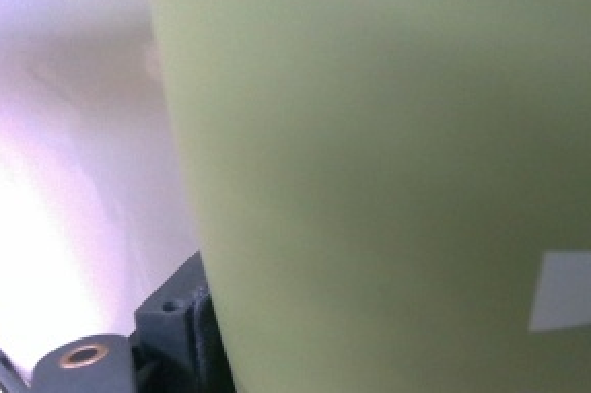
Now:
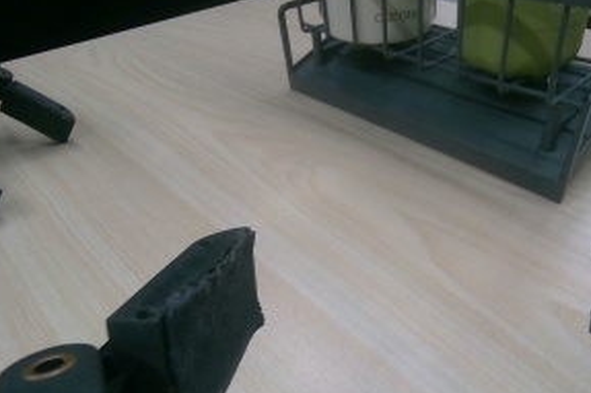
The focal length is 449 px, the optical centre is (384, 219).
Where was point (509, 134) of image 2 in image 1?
out of view
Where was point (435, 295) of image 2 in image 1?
out of view
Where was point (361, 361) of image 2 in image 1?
out of view
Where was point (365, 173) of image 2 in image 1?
out of view
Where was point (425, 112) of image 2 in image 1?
out of view
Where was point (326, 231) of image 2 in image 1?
out of view
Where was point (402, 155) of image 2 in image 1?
out of view
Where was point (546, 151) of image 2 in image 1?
out of view
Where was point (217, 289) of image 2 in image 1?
on the gripper
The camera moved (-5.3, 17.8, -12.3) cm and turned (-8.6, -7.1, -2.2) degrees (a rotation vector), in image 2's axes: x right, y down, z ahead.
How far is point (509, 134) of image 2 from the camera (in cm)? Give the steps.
Match in image 1: out of view, so can't triangulate
Depth by eye ≈ 25.4 cm
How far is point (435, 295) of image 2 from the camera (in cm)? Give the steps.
Match in image 1: out of view, so can't triangulate
Depth by eye ≈ 19.2 cm
